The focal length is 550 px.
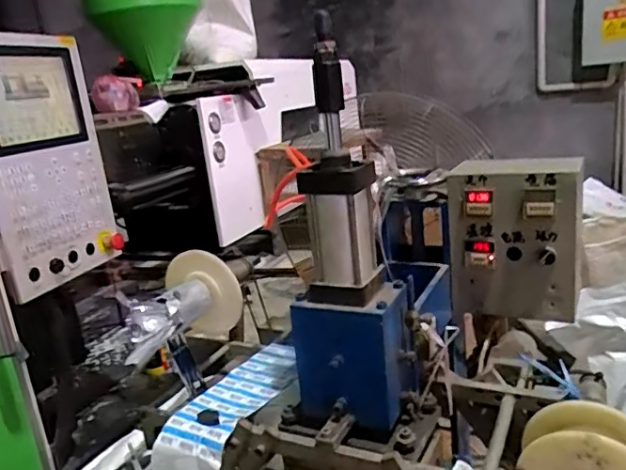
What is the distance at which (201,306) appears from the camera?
32.04 inches

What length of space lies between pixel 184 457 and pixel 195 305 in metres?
0.21

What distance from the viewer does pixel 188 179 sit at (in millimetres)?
2124

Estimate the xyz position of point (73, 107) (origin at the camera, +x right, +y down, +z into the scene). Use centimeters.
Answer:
(-50.0, -26.6, 114.4)

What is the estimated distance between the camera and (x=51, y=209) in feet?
3.45

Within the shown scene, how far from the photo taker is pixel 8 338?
3.034 ft

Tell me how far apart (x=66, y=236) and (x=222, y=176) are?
171.0cm

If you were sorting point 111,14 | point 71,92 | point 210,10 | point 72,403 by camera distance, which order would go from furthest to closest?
point 210,10
point 111,14
point 72,403
point 71,92

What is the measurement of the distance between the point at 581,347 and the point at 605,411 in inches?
55.69

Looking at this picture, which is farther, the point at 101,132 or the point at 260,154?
the point at 260,154

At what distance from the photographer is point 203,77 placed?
6.362 ft

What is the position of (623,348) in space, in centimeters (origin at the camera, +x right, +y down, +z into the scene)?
(97.9, 35.7, 172.5)

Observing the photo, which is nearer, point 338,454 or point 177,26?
point 338,454

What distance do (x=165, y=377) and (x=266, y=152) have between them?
975mm

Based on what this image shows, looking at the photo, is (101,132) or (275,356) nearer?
(275,356)

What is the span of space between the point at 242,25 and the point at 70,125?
4.336 feet

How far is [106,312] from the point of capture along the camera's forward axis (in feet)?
6.58

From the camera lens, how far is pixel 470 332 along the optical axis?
117.4 centimetres

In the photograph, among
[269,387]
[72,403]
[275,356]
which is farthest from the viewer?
[72,403]

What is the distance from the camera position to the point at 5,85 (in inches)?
36.97

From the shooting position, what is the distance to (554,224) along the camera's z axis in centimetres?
83.7

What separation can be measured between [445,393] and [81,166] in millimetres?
832

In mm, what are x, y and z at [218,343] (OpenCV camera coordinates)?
(-163, 188, 946)
